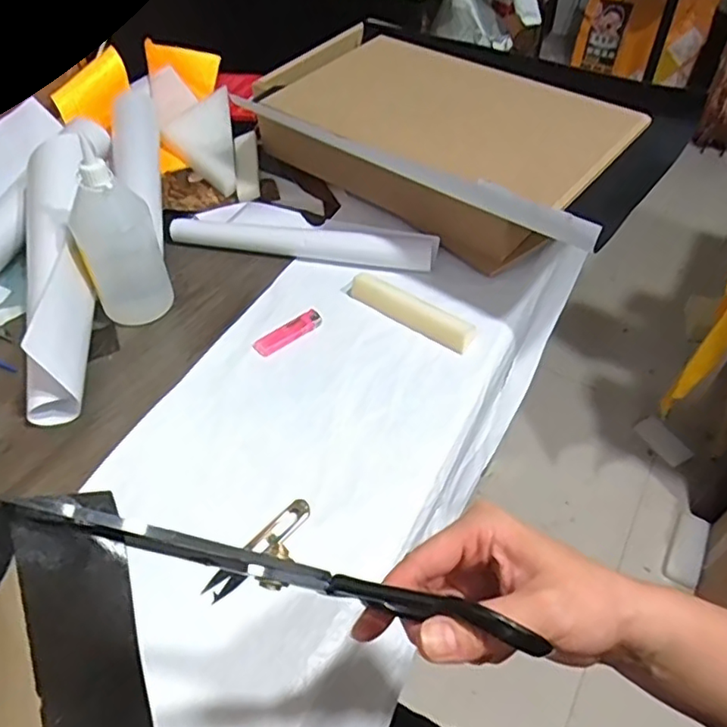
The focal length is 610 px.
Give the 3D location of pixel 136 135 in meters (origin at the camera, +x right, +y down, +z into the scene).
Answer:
(-0.308, -0.310, 0.826)

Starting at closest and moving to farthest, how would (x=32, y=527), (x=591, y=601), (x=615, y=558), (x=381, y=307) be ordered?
(x=32, y=527) → (x=591, y=601) → (x=381, y=307) → (x=615, y=558)

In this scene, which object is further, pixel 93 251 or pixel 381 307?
pixel 381 307

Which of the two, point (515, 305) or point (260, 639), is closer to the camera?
point (260, 639)

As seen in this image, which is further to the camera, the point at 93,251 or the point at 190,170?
the point at 190,170

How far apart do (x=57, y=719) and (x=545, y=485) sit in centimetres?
125.3

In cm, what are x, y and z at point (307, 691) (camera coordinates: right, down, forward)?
(-3.8, 22.6, 42.0)

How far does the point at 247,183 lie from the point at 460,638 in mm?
701

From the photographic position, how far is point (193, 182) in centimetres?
85.0

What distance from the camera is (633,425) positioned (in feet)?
4.768

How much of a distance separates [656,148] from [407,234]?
290 millimetres

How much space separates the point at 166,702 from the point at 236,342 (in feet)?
1.125

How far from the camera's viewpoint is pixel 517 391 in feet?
2.283

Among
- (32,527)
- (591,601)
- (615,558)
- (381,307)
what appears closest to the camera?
(32,527)

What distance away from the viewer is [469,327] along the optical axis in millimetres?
644

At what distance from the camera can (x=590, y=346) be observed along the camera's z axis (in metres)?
1.659

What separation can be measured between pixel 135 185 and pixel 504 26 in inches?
52.92

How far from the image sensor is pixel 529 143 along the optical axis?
788 mm

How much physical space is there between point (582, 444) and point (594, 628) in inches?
48.04

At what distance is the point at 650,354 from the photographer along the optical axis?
5.514ft

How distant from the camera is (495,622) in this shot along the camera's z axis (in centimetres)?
25.2

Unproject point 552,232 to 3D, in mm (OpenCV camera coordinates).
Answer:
(177, -123, 572)

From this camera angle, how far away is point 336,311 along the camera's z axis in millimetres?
686
